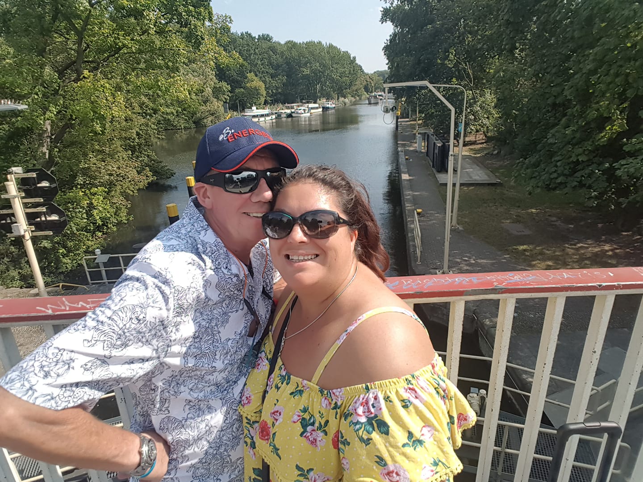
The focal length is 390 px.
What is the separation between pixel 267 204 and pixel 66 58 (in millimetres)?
14928

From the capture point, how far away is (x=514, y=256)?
923 cm

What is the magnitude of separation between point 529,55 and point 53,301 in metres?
10.5

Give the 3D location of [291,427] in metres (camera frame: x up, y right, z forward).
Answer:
(-0.54, -0.09, 1.14)

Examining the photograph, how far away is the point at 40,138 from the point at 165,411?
48.0ft

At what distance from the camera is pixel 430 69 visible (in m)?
19.3

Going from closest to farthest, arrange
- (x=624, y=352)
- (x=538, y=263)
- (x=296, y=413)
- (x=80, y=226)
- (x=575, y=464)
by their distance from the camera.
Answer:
(x=296, y=413) → (x=575, y=464) → (x=624, y=352) → (x=538, y=263) → (x=80, y=226)

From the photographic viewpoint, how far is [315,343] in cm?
118

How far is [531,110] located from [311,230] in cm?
934

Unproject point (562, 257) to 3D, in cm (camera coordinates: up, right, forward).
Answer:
(-37, 545, 885)

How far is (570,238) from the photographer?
31.9 ft

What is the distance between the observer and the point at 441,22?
17.6 m

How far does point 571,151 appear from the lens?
7.77 metres

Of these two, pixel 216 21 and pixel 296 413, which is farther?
pixel 216 21

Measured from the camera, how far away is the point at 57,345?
0.93m

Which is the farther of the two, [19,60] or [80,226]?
[80,226]

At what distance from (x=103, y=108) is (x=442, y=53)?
14632 millimetres

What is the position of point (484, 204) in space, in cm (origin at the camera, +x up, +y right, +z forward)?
(125, 555, 1330)

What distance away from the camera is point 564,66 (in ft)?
26.1

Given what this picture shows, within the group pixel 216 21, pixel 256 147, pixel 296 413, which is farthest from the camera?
pixel 216 21

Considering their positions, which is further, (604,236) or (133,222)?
(133,222)

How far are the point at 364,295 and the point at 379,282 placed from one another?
12cm

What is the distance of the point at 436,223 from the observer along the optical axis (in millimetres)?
12438
